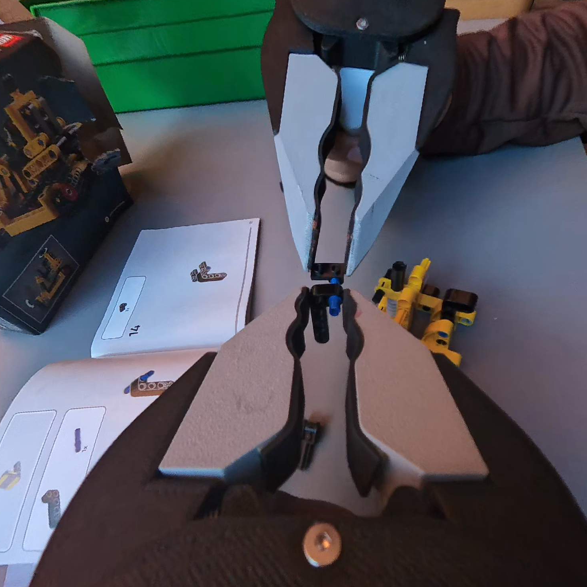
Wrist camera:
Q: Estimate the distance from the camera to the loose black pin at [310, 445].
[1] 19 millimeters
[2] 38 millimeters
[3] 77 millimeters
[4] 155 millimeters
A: [4]
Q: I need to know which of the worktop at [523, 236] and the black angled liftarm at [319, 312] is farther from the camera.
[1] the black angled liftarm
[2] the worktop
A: [2]
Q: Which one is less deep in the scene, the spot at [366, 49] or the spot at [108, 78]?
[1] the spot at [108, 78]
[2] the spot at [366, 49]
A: [2]
